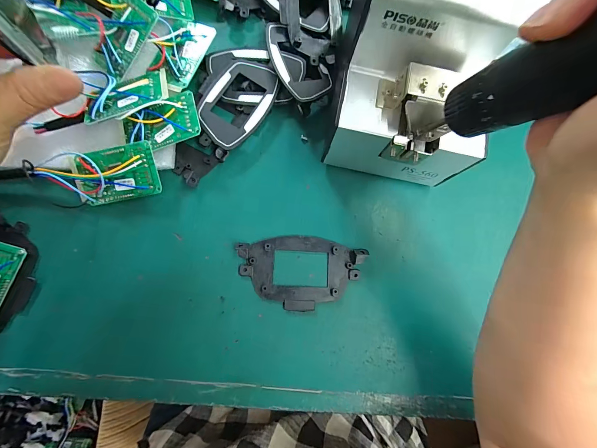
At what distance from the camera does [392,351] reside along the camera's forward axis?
26.5 centimetres

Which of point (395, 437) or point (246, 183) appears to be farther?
point (395, 437)

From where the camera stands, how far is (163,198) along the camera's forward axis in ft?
0.91

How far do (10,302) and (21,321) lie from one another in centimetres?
2.0

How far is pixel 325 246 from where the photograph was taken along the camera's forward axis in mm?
277

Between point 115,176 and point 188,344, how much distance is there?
0.560 ft

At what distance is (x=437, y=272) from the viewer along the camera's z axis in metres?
0.28

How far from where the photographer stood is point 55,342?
243mm

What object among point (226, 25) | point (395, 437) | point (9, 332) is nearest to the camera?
point (9, 332)

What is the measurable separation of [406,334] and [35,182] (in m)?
0.38

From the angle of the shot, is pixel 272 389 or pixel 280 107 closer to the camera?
pixel 272 389

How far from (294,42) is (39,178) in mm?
285

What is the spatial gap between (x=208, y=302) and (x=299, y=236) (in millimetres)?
108

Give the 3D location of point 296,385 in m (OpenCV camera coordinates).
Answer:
(-0.002, 0.147, 0.250)

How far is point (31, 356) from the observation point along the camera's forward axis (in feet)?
0.79

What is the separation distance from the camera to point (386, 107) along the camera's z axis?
219mm

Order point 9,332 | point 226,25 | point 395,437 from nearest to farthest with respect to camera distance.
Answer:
point 9,332, point 226,25, point 395,437

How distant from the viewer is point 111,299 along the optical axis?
25.5 cm

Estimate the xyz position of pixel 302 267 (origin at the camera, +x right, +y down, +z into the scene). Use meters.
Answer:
(0.004, 0.043, 0.272)

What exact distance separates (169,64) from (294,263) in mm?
239

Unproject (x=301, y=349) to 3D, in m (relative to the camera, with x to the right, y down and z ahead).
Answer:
(0.003, 0.118, 0.258)

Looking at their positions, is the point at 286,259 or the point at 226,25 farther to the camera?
the point at 226,25

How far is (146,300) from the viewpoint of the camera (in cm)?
26.0
